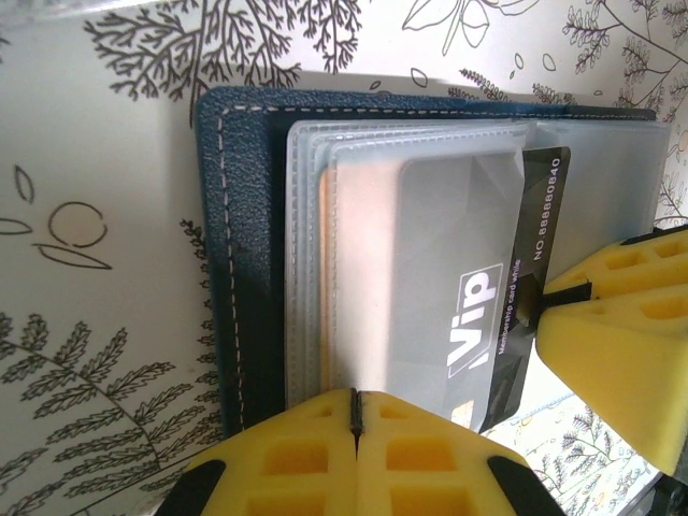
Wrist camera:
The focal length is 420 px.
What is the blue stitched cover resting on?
A white surface with a plant pattern.
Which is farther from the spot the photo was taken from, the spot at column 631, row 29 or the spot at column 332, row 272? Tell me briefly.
The farther one is the spot at column 631, row 29.
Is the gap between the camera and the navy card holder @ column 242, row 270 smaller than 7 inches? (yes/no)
yes
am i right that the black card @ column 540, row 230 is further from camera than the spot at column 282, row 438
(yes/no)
yes
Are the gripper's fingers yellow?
Yes, they're yellow.
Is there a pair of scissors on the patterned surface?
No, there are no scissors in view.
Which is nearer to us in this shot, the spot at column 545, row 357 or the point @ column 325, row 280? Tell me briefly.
The point @ column 325, row 280, by the look of it.
